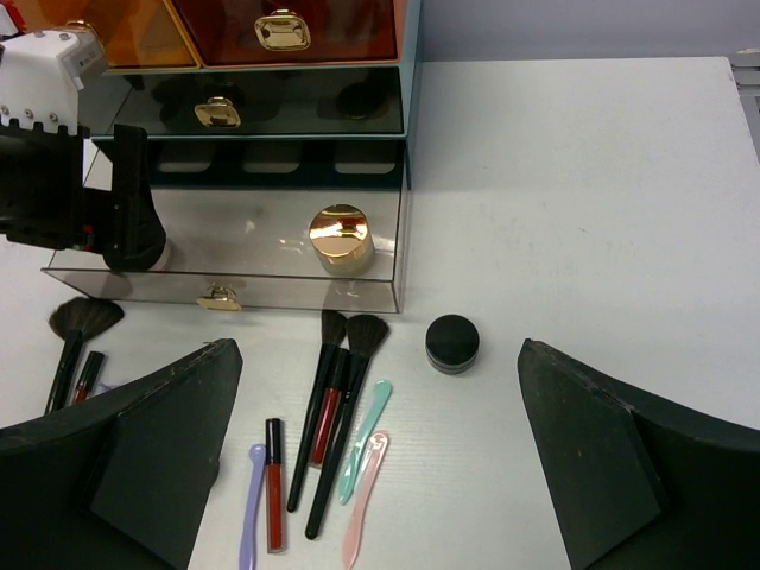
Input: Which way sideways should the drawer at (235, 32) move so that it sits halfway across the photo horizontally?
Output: right
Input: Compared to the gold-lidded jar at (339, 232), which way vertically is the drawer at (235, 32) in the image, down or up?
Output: up
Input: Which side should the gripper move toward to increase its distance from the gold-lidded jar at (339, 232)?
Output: right
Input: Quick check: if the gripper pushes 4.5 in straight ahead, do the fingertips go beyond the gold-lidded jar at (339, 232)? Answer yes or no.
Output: No
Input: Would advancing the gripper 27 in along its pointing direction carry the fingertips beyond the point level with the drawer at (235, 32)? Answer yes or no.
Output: Yes
